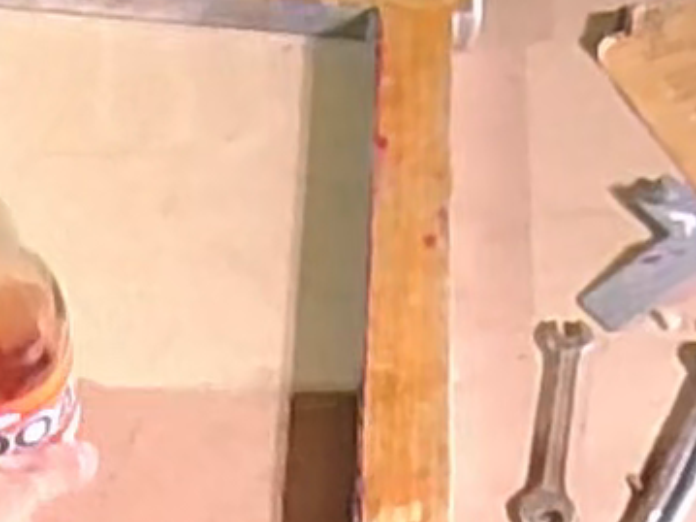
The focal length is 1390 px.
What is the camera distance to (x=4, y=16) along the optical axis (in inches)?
29.23

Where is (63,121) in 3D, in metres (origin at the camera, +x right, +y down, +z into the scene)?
(-0.147, -0.072, 0.712)

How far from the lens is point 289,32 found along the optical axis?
2.472 ft

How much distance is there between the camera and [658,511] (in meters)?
0.604

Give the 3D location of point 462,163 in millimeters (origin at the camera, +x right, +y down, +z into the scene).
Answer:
(57, -49, 718)

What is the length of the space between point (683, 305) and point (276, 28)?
10.08 inches

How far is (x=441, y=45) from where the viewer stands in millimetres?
731

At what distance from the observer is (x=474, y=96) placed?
746 millimetres

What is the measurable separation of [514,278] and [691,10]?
218 millimetres

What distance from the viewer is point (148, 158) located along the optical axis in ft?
2.313

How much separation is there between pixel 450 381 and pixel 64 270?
188 mm

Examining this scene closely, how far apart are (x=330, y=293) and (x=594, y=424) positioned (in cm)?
13.5

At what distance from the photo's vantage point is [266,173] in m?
0.705

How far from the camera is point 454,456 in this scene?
0.613 m

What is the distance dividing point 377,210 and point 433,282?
0.152ft

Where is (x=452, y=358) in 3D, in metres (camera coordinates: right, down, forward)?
(0.047, 0.045, 0.647)

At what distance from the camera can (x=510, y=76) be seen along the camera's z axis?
75.9 cm

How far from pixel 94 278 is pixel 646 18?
0.345m
